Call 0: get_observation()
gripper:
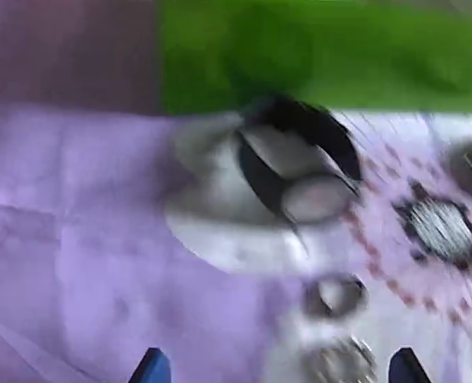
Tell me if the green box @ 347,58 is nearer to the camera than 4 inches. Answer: Nope
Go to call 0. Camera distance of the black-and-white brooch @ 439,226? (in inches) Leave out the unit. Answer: 7.9
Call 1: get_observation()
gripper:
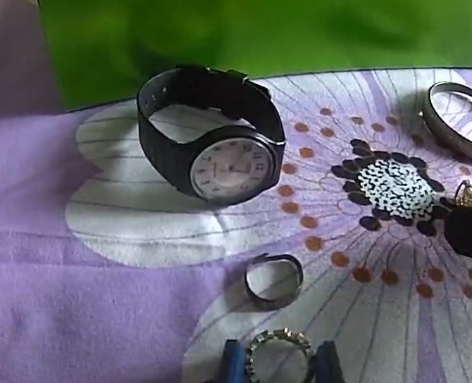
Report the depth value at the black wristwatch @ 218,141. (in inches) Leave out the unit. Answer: 5.6
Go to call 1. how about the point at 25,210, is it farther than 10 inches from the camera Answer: Nope
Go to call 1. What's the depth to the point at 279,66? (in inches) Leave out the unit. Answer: 8.3
